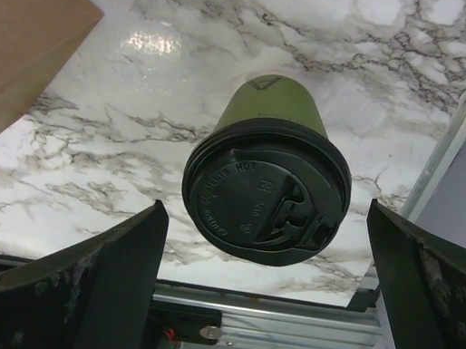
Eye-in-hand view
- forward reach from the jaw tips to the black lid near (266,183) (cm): 2.4
